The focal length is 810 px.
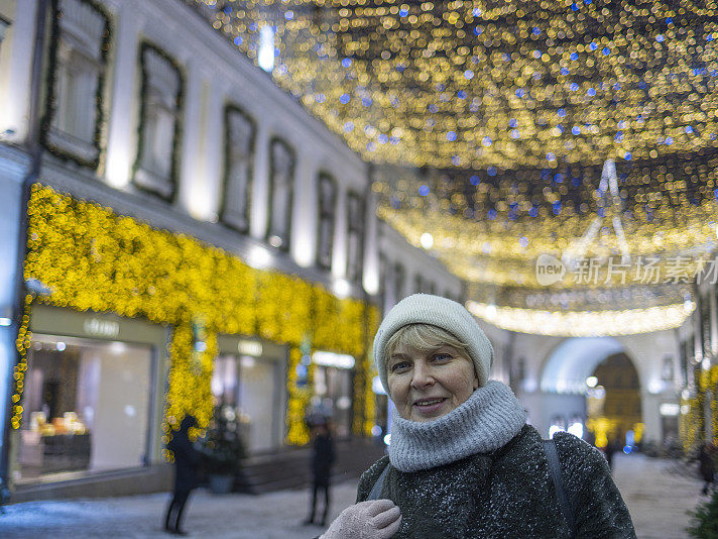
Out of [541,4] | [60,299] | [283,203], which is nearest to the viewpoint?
[541,4]

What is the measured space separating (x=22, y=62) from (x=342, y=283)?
1504 centimetres

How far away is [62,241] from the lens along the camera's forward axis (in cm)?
1378

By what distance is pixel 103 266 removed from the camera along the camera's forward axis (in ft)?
48.9

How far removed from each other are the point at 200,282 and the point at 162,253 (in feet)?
5.30

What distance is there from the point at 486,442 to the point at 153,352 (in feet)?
51.8

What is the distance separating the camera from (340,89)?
21295mm

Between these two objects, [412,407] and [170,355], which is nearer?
[412,407]

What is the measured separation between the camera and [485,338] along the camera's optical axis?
2.19m

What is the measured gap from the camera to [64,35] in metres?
14.1

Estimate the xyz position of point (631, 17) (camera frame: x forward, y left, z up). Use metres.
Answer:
(9.75, -3.29, 3.03)

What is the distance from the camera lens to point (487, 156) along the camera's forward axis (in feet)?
70.0

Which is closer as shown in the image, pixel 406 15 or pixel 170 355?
pixel 406 15

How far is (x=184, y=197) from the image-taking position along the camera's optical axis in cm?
1808

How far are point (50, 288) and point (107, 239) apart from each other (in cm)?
176

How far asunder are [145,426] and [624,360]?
174ft

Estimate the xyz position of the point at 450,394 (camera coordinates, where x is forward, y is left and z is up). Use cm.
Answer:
(205, -23, -32)

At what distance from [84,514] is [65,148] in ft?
20.2

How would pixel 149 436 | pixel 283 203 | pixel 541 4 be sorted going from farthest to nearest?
pixel 283 203
pixel 149 436
pixel 541 4

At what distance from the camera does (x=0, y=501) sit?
11387 millimetres

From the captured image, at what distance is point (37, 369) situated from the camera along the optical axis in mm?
13488

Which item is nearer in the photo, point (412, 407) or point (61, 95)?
point (412, 407)

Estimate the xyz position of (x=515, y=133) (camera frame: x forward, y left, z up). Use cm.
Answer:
(1851, -359, 311)
